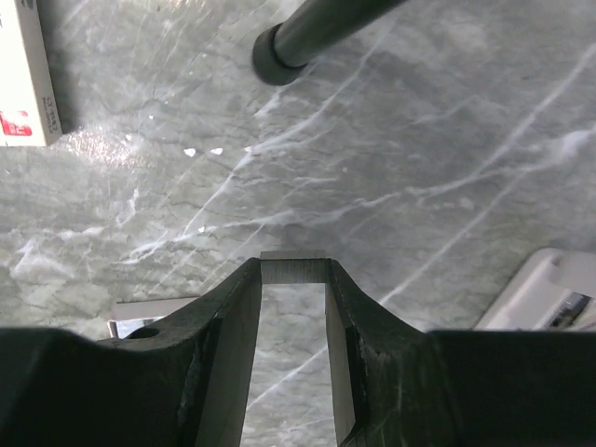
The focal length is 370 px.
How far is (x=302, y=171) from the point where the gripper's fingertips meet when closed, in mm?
42

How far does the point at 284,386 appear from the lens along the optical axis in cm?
21.6

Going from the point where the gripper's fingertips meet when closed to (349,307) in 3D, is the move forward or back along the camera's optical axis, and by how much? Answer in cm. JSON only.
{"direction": "back", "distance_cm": 5.6}

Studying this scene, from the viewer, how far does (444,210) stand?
0.593 feet

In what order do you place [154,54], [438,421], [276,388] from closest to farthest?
[438,421]
[154,54]
[276,388]

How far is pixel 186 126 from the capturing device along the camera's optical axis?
14.6 cm

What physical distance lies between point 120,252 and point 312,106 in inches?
4.20

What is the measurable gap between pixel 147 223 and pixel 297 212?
0.067 meters

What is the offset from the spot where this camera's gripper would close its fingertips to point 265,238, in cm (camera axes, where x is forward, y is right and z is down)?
(2.3, -1.3, -1.0)

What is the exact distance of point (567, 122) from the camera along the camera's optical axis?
170 millimetres

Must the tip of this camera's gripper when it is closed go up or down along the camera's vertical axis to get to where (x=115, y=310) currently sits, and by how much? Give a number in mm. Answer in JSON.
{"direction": "down", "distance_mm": 25}

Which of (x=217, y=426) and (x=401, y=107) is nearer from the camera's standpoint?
(x=217, y=426)

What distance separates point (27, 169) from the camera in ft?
0.471

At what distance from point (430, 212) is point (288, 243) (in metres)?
0.072

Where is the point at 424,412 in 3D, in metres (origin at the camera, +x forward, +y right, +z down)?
(0.035, 0.011, 0.018)

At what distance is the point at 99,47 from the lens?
130 mm

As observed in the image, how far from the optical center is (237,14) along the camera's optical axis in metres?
0.132

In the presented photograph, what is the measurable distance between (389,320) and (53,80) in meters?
0.142

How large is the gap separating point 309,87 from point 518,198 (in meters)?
0.121

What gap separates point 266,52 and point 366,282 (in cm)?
12.2

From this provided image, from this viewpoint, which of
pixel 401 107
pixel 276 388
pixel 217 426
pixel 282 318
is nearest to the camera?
pixel 217 426

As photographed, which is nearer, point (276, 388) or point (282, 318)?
point (282, 318)

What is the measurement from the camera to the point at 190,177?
155 millimetres

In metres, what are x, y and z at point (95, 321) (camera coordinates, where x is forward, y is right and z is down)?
(0.178, -0.102, 0.049)

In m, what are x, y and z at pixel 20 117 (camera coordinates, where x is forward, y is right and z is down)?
(0.121, -0.095, -0.035)

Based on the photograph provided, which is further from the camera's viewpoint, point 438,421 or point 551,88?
point 551,88

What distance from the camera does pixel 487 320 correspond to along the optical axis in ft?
0.693
